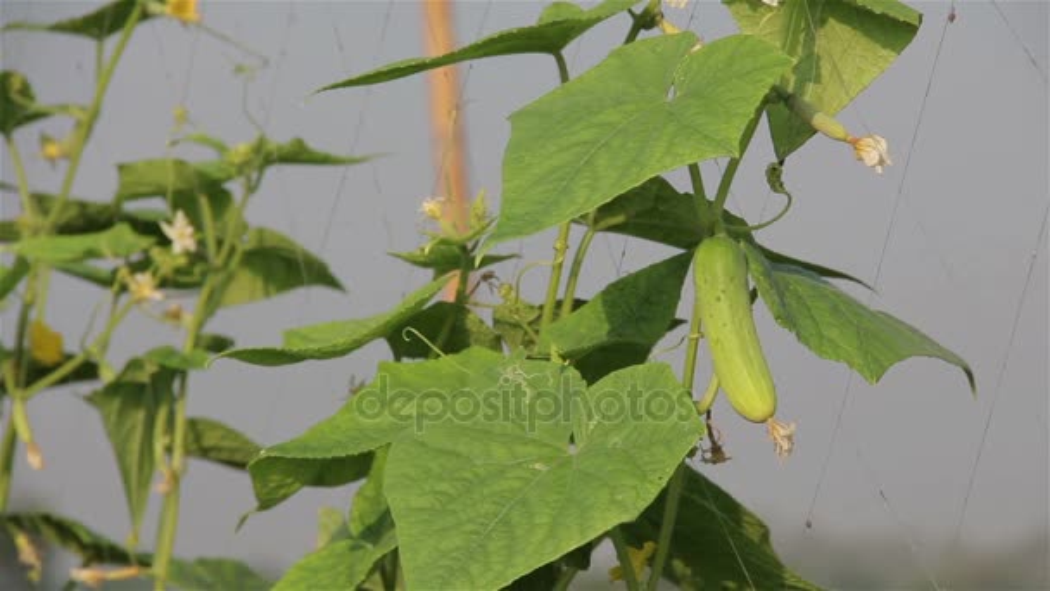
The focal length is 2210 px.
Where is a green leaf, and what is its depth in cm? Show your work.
Location: (629, 123)
Opposite edges: (505, 192), (778, 50)
Apparent size = √((778 − 505)² + (192 − 50)²) = 308 px
True size ≈ 18.1 cm
Distance from the camera = focal length × true size ÷ apparent size = 2210 × 18.1 ÷ 308 = 129.9 cm
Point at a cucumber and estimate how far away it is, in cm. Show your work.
Location: (733, 327)
Opposite edges: (710, 239), (757, 422)
Apparent size = √((757 − 710)² + (422 − 239)²) = 189 px
True size ≈ 11.7 cm
Distance from the camera = focal length × true size ÷ apparent size = 2210 × 11.7 ÷ 189 = 136.8 cm
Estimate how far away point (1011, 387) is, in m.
1.991
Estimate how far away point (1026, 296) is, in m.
1.980
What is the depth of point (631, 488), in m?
1.267
